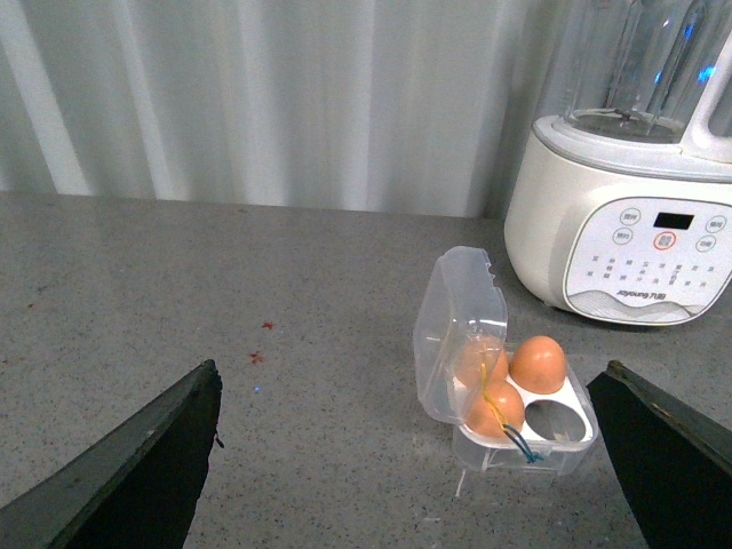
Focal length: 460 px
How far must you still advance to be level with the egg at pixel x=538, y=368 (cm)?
Approximately 18.6 cm.
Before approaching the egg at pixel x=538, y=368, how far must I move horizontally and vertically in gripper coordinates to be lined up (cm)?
To center the egg at pixel x=538, y=368 on the tool axis, the gripper moves 12.2 cm to the right and 15.9 cm down.
